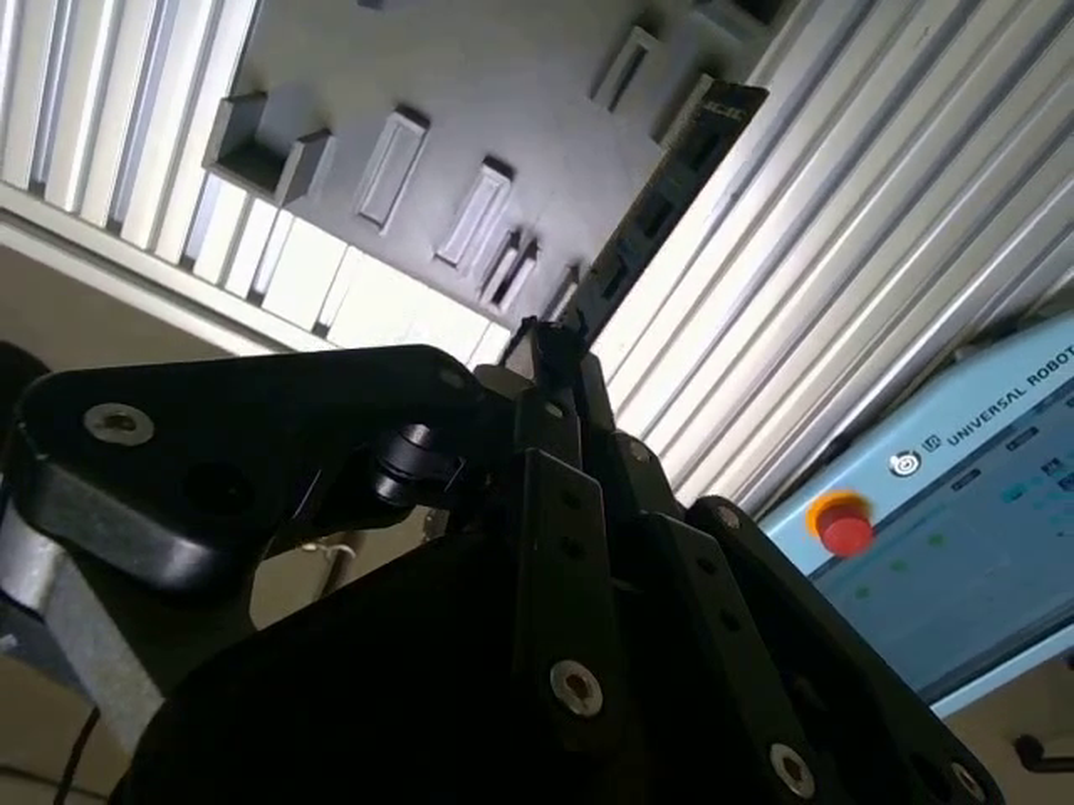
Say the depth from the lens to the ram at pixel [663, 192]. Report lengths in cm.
about 14.9 cm

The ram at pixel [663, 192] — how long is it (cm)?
about 6.3 cm

